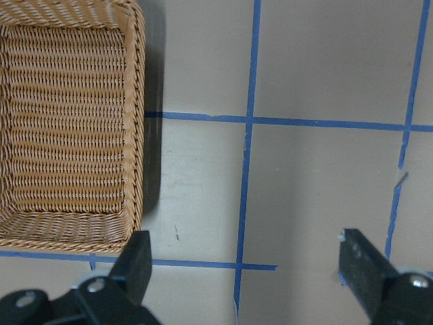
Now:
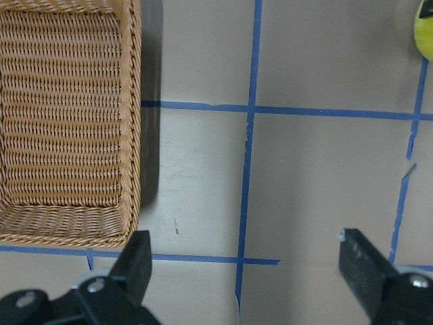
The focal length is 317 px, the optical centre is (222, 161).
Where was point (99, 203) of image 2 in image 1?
[103, 210]
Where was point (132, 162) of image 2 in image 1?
[136, 170]
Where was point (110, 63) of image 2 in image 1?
[115, 76]
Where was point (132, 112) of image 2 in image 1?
[136, 123]
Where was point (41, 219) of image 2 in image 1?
[46, 225]
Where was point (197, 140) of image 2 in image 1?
[197, 149]
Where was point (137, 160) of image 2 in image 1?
[140, 168]
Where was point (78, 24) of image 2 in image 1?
[85, 39]
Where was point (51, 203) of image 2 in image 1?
[56, 210]
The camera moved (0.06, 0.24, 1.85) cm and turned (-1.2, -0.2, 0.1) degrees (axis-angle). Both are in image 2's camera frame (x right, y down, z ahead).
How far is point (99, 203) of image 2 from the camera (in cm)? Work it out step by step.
In image 1: (103, 210)
Lens distortion: small
With the camera's turn undone = (103, 210) rotated by (1.2, 0.2, -0.1) degrees = (105, 203)
Disparity in x = 105 - 99 = 6 px, too small to triangulate
Depth ≈ 47.6 cm
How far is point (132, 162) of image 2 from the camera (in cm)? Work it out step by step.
In image 1: (136, 170)
Lens distortion: small
With the camera's turn undone = (136, 170) rotated by (1.2, 0.2, -0.1) degrees = (137, 164)
Disparity in x = 137 - 132 = 5 px, too small to triangulate
Depth ≈ 41.7 cm
